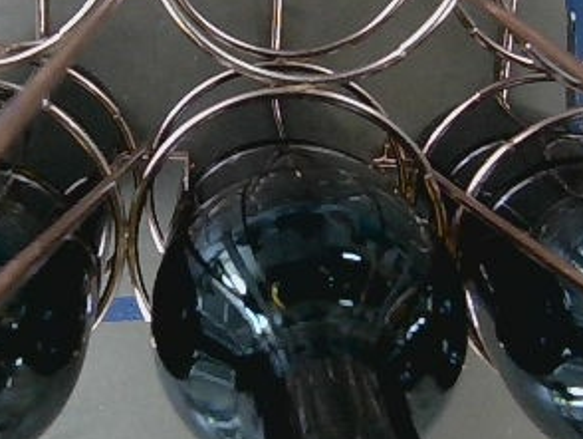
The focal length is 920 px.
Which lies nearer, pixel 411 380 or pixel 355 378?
pixel 355 378

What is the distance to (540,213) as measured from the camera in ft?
0.742

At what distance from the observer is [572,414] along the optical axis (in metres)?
0.214

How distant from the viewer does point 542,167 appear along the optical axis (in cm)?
24.0

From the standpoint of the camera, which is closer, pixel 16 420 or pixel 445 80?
pixel 16 420

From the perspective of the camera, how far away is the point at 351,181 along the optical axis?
210mm

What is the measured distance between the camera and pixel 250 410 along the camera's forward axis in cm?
17.9

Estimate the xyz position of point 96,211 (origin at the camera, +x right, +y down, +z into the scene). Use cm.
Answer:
(-5.0, -0.2, 23.3)

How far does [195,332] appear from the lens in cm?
19.7

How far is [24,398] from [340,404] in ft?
0.228

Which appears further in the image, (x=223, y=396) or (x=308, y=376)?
(x=223, y=396)

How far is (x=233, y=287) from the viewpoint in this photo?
19.3 cm

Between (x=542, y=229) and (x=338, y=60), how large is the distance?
0.479 feet

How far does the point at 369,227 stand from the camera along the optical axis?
0.645 ft

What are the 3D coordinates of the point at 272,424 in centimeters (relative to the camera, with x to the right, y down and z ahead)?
(-0.3, 3.5, 16.1)

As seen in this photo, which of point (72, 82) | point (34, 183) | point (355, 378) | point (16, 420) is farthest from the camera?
point (72, 82)

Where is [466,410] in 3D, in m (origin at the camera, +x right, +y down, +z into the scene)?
(0.073, 0.079, 0.393)

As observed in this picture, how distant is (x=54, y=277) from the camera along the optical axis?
0.193m

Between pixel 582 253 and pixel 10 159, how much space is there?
0.443 ft

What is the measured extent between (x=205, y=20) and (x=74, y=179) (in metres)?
0.124

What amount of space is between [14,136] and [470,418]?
9.54 inches

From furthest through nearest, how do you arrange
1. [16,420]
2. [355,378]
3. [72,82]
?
[72,82] → [16,420] → [355,378]

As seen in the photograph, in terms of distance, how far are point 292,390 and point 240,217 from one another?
2.00 inches
